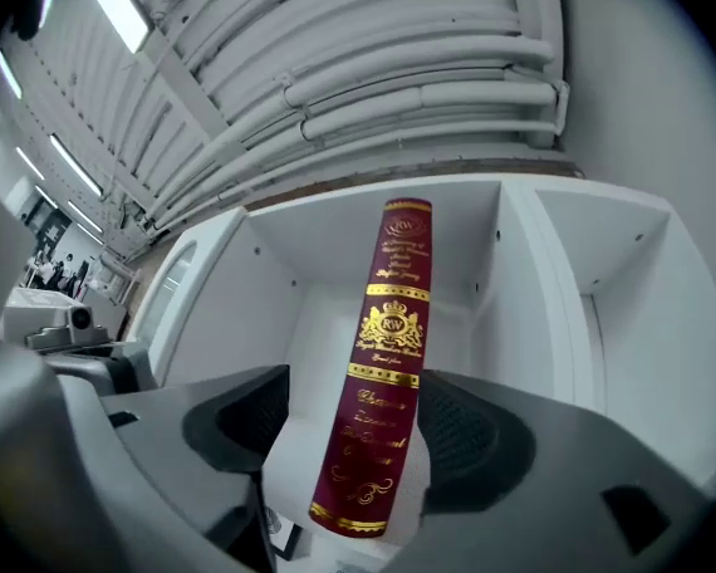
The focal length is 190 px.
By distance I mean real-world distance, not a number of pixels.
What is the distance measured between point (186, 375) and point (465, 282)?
1.636 feet

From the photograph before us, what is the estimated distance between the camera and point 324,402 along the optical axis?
337 millimetres

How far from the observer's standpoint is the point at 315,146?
787 millimetres

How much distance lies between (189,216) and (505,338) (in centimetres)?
214.7

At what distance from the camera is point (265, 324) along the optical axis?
1.189 feet

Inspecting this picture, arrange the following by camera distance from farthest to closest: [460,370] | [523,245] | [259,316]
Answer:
[259,316] > [460,370] > [523,245]

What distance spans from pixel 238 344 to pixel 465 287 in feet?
1.453

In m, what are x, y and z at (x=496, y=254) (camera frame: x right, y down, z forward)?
(0.171, -0.038, 0.202)

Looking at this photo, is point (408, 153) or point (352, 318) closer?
point (352, 318)

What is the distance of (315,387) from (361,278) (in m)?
0.248

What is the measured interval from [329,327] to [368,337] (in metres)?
0.299

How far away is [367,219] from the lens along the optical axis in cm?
26.2

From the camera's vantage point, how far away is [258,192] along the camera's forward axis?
1.167m

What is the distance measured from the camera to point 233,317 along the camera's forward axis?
0.290 metres

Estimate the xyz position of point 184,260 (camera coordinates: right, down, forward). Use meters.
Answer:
(-0.374, -0.053, 0.316)

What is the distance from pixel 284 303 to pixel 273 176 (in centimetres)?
86.9

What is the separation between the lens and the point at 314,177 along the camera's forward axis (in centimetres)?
98.0

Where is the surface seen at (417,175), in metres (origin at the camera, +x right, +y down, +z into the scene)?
(0.254, -0.466, 0.707)

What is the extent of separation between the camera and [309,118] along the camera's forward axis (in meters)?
0.651

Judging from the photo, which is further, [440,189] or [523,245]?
[440,189]

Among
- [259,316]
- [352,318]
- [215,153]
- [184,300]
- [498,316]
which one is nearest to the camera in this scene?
[498,316]

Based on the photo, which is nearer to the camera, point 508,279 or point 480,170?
point 508,279

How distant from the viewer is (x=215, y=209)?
4.261 feet
